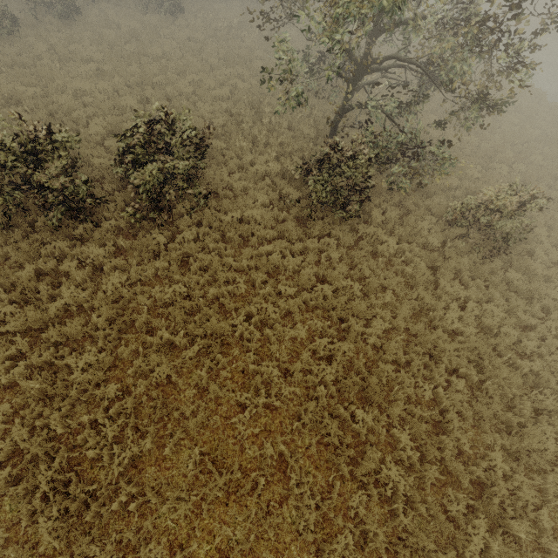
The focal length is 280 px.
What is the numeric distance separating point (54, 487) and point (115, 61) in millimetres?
17071

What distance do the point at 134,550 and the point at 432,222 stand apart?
39.8 feet

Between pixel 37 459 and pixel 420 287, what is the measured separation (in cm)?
997

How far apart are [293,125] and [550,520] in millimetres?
15229

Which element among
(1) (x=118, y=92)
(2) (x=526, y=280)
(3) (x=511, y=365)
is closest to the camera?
(3) (x=511, y=365)

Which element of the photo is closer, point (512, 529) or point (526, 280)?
point (512, 529)

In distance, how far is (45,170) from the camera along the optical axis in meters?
6.85

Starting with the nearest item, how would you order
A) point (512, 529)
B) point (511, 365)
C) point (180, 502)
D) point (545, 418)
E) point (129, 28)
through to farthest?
point (180, 502)
point (512, 529)
point (545, 418)
point (511, 365)
point (129, 28)

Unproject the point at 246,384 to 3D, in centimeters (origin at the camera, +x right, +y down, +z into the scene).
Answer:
(-78, 250, 663)

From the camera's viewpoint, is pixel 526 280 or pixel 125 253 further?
pixel 526 280

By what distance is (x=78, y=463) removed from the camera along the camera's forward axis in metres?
5.36

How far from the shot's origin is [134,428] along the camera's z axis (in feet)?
19.0

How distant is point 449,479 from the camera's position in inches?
242

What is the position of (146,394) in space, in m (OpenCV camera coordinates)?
(-2.93, 2.56, 6.19)

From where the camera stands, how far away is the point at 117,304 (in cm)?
697

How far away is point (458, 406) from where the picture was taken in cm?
686

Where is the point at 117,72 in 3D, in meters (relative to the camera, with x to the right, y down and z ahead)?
(-7.79, -9.93, 13.43)

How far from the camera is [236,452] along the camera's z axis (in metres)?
5.84

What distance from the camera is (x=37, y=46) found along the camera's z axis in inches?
529

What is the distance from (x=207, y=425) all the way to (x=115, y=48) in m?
19.3

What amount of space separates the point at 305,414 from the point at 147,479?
340cm

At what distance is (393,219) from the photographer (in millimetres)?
10492

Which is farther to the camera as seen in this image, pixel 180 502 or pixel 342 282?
pixel 342 282
